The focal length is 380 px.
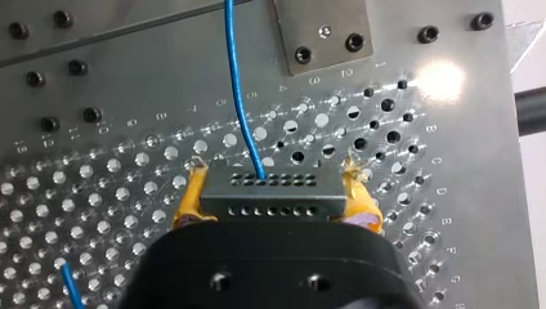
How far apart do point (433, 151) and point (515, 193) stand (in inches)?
2.25

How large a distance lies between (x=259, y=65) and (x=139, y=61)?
7.6cm

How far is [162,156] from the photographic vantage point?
0.25 meters

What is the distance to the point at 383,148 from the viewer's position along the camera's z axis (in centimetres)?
24.0

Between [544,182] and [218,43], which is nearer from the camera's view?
[218,43]

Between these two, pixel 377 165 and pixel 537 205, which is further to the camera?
pixel 537 205

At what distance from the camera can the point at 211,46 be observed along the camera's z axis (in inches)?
9.38

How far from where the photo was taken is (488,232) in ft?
0.80

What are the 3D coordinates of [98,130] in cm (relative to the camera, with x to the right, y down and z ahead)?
(-11.4, -1.9, 25.4)

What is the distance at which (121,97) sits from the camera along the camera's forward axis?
249 mm

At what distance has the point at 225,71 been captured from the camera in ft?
0.79

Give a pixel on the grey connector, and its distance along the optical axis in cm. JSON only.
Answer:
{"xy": [271, 192], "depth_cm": 11.1}

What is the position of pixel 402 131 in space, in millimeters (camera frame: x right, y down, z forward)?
(80, -17, 238)

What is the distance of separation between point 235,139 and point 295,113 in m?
0.04

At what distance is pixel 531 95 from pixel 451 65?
0.08m

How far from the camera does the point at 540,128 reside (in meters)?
0.26

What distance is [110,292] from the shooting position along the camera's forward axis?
0.903 feet

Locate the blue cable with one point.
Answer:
(238, 97)

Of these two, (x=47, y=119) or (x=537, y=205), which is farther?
(x=537, y=205)
